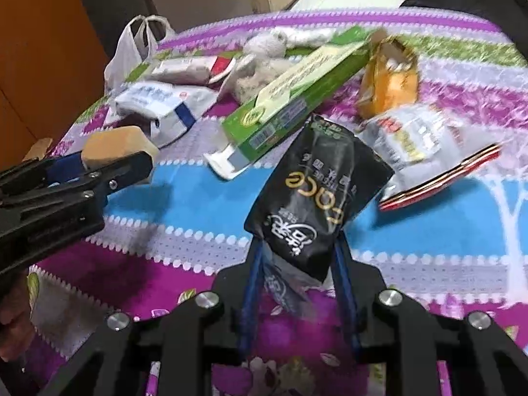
The real-world length of the black snack bag at (x=327, y=176) comes to approximately 2 inches.
Seen from the camera, the white snack bag at (x=171, y=108) lies at a depth of 10 inches.
Comparing the black snack bag at (x=327, y=176) and the patterned cloth, the smaller distance from the camera belongs to the black snack bag.
The estimated distance from the black snack bag at (x=327, y=176) to the patterned cloth at (x=513, y=242) is 5 inches.
